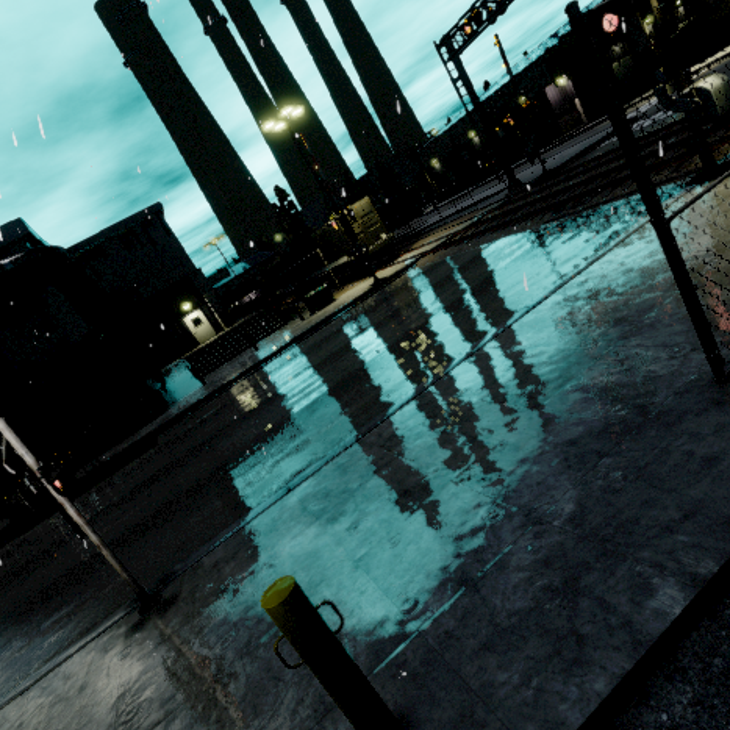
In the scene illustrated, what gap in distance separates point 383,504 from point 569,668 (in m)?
2.77

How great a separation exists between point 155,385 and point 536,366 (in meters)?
28.1

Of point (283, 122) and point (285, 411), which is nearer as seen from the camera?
point (285, 411)

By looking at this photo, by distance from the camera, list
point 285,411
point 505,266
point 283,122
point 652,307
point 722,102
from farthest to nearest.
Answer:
point 283,122, point 505,266, point 285,411, point 722,102, point 652,307

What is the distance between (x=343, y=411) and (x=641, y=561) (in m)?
7.20

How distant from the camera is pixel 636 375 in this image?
16.2 ft

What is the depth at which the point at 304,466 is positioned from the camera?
8.37 metres

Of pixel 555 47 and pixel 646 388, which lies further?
pixel 555 47

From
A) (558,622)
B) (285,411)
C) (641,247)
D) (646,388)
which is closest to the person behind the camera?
(558,622)

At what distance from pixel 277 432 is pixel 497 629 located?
8515 millimetres

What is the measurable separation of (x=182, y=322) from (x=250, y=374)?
19346 millimetres

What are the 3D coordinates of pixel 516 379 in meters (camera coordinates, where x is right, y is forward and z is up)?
(1.90, 6.35, -0.19)

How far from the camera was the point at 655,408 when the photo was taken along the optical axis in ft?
14.2

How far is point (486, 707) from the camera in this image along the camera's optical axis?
2.74 meters

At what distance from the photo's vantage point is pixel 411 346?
1164cm

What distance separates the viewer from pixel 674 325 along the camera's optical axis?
544cm

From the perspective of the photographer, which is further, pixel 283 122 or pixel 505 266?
pixel 283 122

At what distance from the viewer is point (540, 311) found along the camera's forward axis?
816cm

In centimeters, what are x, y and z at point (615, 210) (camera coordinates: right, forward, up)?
(633, 1291, 391)

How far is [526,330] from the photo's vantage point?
7737 millimetres

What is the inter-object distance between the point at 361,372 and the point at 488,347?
4475 millimetres

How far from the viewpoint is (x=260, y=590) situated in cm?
507

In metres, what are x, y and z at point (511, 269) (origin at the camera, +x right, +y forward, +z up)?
(3.80, 13.15, 2.46)
